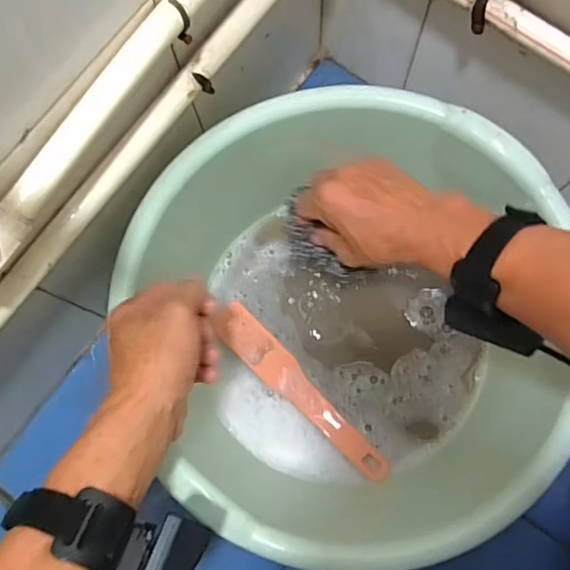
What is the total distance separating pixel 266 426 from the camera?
0.536 m

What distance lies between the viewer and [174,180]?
0.453m

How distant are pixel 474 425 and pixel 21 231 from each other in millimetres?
423

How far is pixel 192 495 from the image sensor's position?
1.275ft

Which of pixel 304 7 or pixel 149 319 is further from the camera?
pixel 304 7

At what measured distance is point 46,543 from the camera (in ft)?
0.872

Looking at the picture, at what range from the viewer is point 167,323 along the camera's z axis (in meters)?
0.347

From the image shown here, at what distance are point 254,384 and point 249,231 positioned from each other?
0.161 meters

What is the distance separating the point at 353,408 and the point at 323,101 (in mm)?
291

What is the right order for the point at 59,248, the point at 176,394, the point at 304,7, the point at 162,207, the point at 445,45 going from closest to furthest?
1. the point at 176,394
2. the point at 59,248
3. the point at 162,207
4. the point at 445,45
5. the point at 304,7

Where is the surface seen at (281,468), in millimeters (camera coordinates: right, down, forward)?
(-3, 179, 528)

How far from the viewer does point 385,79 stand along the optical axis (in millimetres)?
603

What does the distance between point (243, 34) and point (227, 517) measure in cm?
36.1

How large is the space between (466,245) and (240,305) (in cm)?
25.5

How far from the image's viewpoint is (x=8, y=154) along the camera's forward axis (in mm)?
332

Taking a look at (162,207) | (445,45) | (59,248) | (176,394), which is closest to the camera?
(176,394)

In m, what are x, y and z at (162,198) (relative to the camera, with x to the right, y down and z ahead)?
(-0.099, -0.070, 0.448)

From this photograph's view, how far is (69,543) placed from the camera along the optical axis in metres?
0.264

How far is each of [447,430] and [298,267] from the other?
22.3 centimetres

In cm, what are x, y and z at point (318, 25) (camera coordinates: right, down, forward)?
(3.7, -28.6, 61.1)

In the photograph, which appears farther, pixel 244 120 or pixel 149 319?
pixel 244 120

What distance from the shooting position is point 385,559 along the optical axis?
38.9 centimetres

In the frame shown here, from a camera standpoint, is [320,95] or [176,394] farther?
[320,95]
